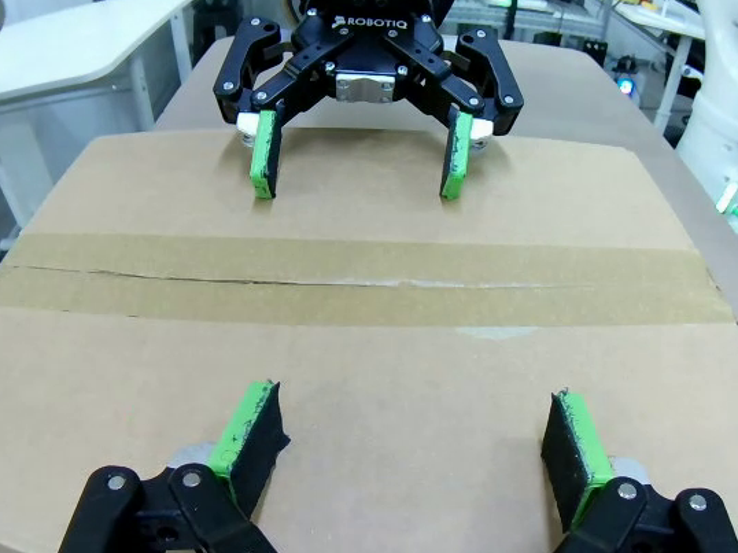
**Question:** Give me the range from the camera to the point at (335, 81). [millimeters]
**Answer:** about 242 mm

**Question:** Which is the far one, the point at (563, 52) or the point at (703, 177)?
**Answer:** the point at (563, 52)

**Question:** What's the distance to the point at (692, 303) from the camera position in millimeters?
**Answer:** about 183 mm

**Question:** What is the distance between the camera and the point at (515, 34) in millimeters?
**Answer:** about 1453 mm

